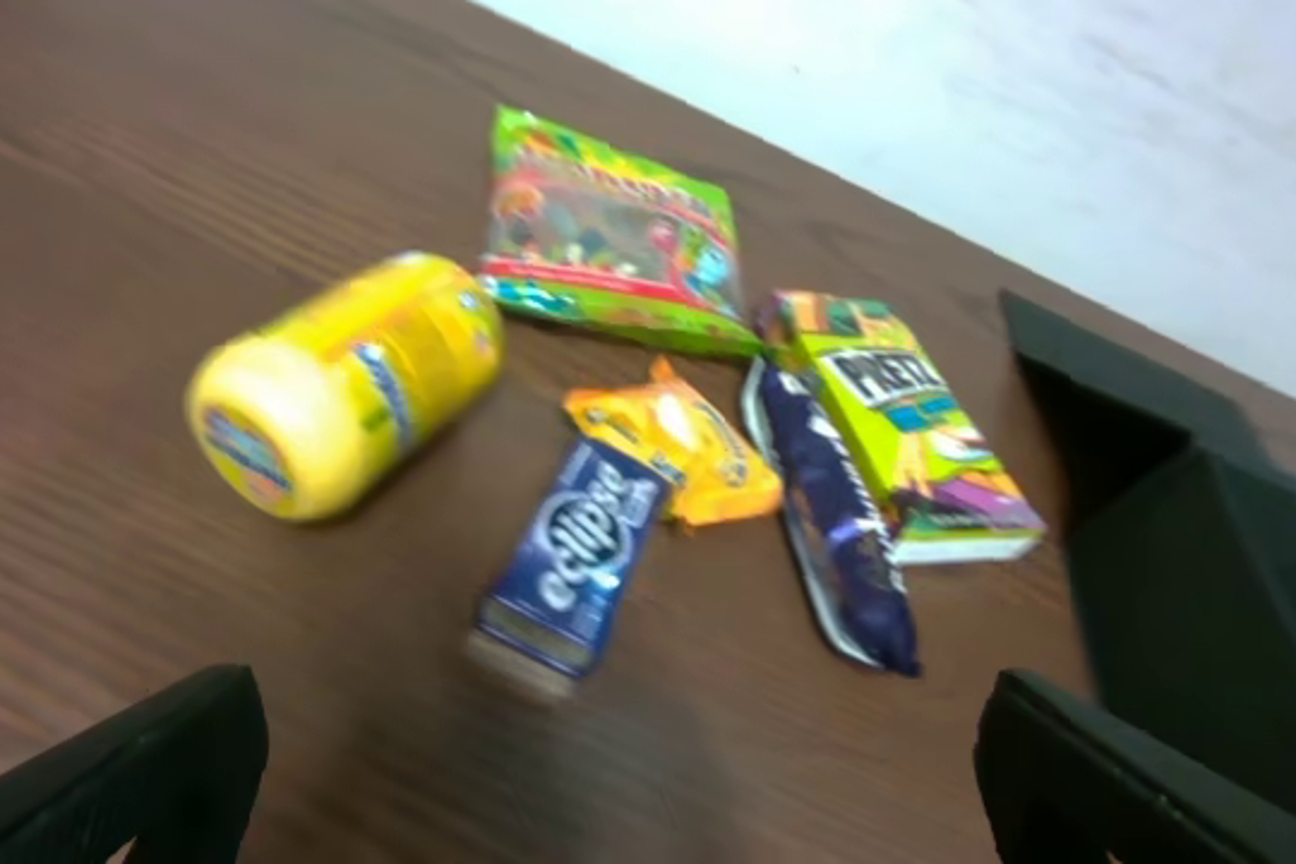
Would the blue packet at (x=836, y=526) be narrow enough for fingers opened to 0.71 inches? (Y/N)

N

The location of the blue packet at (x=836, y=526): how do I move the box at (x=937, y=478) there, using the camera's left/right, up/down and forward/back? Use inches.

left by 1.9, down by 0.7, back by 0.9

